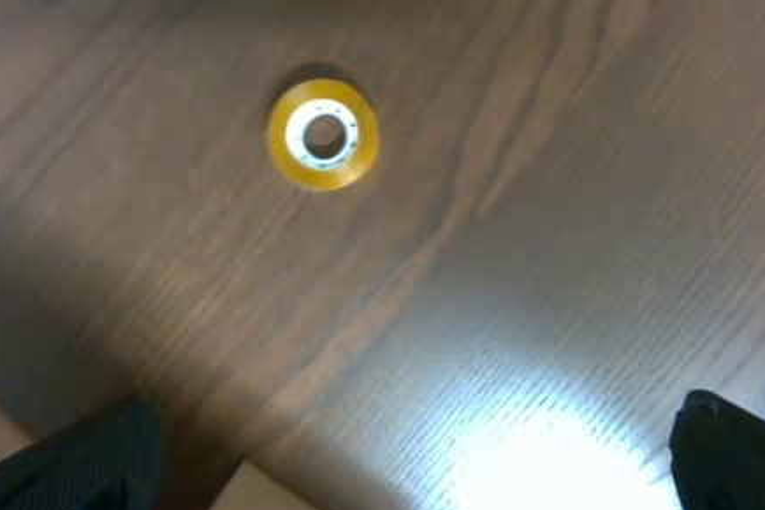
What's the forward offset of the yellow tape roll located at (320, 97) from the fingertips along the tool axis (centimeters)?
21.8
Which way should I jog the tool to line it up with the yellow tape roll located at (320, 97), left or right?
left
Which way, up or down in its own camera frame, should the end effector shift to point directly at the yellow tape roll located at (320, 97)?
up
